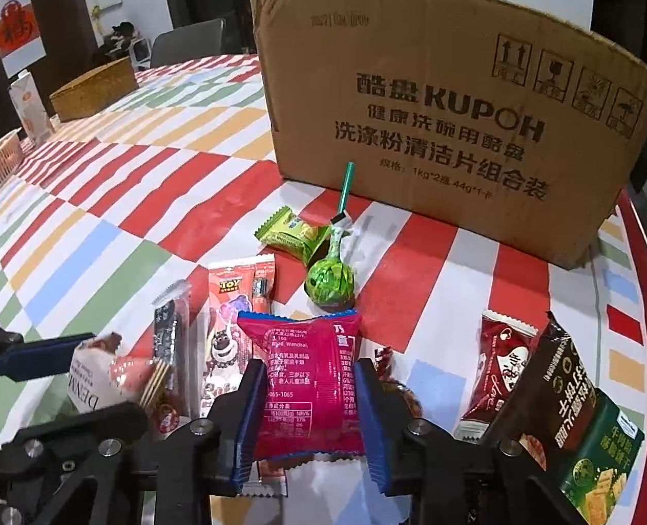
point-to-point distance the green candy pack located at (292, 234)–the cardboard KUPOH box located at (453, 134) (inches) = 4
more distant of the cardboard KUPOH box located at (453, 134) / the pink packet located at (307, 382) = cardboard KUPOH box
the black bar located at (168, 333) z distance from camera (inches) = 5
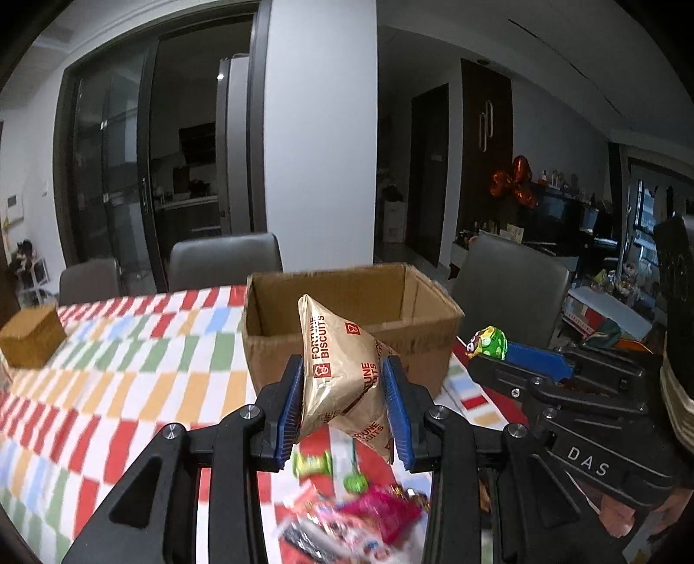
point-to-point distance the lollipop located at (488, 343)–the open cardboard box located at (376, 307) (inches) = 11
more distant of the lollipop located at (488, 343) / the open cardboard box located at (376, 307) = open cardboard box
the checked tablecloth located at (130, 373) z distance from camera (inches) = 14
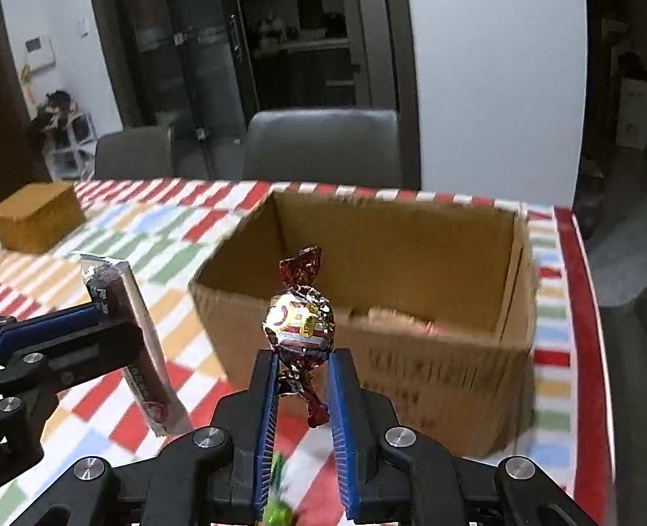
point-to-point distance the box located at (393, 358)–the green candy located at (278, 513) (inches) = 6
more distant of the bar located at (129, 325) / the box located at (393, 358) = box
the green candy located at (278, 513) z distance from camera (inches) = 10
